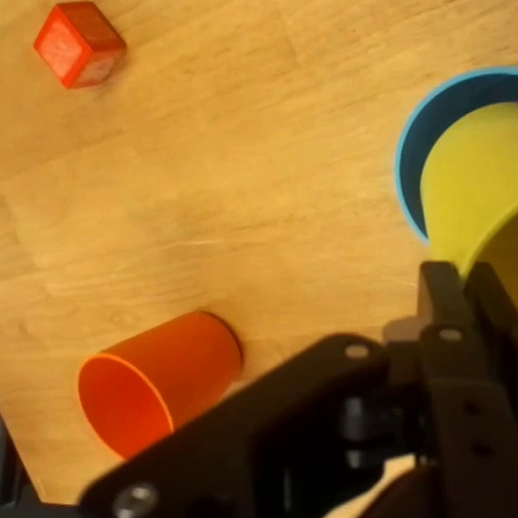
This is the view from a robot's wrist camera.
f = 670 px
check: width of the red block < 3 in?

yep

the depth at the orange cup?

around 15.0 in

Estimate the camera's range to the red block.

around 15.3 in

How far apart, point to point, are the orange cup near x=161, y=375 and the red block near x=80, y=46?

around 7.7 in

